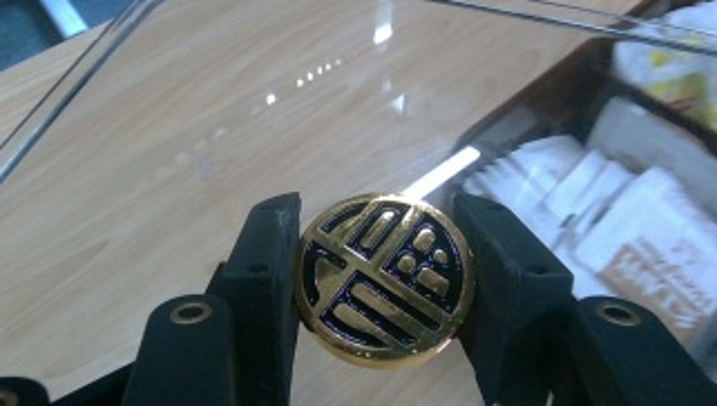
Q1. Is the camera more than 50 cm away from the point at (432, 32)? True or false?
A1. False.

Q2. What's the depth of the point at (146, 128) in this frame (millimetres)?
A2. 313 mm.

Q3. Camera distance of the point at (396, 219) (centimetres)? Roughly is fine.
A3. 10 cm.

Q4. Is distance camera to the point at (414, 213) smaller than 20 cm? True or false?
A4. True.

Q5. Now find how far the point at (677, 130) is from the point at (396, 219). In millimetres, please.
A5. 192 mm.

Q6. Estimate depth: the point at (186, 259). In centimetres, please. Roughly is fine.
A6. 26 cm.

